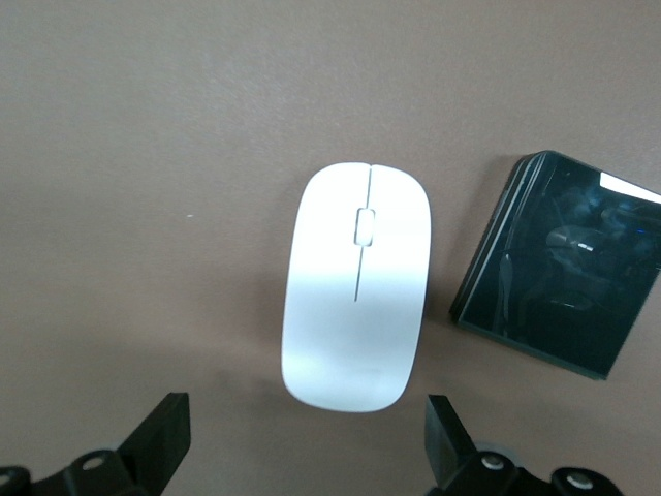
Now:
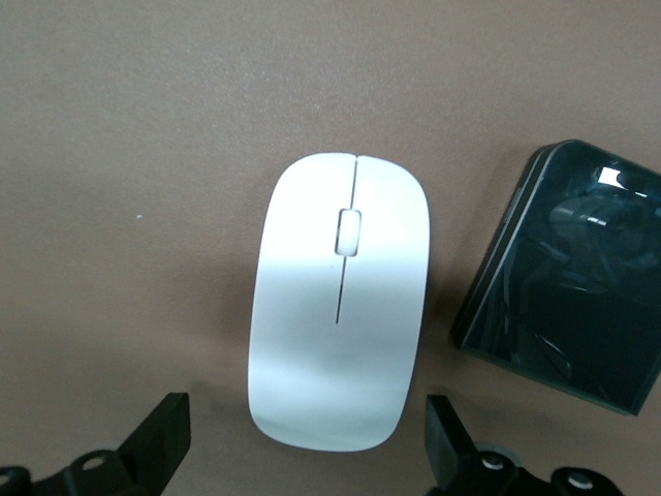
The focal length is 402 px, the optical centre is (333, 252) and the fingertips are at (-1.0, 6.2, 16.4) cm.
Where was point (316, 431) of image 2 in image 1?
[337, 397]
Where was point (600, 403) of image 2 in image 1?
[574, 369]
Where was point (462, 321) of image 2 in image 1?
[459, 302]
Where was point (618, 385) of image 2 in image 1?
[590, 351]
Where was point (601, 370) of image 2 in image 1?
[575, 340]
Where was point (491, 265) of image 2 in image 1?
[482, 254]
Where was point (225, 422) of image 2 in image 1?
[259, 400]
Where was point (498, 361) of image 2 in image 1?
[488, 333]
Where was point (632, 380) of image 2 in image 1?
[601, 348]
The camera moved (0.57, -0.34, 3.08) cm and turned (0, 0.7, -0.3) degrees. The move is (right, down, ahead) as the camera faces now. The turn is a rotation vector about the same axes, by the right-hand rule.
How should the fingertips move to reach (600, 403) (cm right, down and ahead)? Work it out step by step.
In image 1: (574, 369)
Lens distortion: small
Corrected for the turn = (574, 369) rotated by (0, -0.7, 0.3) degrees = (567, 369)
Parallax in y = 369 - 403 = -34 px
Pixels from centre = 369 - 252 = 117 px
Depth = (focal length × move down - pixels from centre × move ahead) / parallax = (402 × (-0.34) - 117 × 3.08) / (-34) = (-136.68 - 360.36) / (-34) = -497.04 / (-34) = 14.6 cm
Right of the camera ≈ 9.8 cm
Down from the camera ≈ 5.6 cm
Offset = (right, down, depth) - fingertips = (9.8, 5.6, 14.6) - (-1.0, 6.2, 16.4) = (10.8, -0.6, -1.8) cm
Between the fingers? no
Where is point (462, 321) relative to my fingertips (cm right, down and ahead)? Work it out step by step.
In image 1: (459, 302)
Lens distortion: small
Corrected for the turn = (459, 302) rotated by (0, -0.7, 0.3) degrees = (453, 302)
Parallax in y = 302 - 321 = -19 px
Pixels from centre = 302 - 252 = 50 px
Depth = (focal length × move down - pixels from centre × move ahead) / parallax = (402 × (-0.34) - 50 × 3.08) / (-19) = (-136.68 - 154) / (-19) = -290.68 / (-19) = 15.3 cm
Right of the camera = (x - centre x) × depth / focal length = (462 - 333) × 15.3 / 402 = 4.9 cm
Down from the camera = (y - centre y) × depth / focal length = (321 - 252) × 15.3 / 402 = 2.6 cm
Offset = (right, down, depth) - fingertips = (4.9, 2.6, 15.3) - (-1.0, 6.2, 16.4) = (5.9, -3.6, -1.1) cm
Between the fingers? no
